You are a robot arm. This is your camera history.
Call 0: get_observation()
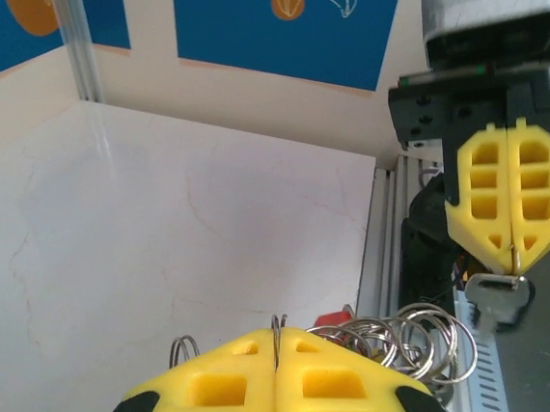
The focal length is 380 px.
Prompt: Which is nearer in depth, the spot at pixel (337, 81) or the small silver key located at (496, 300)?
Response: The small silver key located at (496, 300).

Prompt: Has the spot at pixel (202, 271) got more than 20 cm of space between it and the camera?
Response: Yep.

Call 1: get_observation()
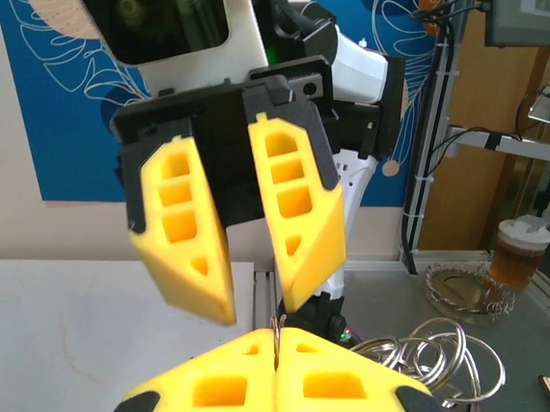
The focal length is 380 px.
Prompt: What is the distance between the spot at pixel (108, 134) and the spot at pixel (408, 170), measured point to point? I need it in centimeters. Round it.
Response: 61 cm.

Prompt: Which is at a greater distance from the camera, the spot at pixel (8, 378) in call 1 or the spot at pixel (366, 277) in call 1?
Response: The spot at pixel (366, 277) in call 1.

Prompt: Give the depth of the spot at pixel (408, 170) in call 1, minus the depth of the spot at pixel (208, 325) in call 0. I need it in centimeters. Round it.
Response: 33 cm.

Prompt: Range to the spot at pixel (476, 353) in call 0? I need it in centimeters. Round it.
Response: 44 cm.

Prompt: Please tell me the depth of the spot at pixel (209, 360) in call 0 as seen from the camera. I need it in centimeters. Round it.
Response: 7 cm.

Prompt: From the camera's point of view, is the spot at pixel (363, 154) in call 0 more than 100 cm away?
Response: Nope.

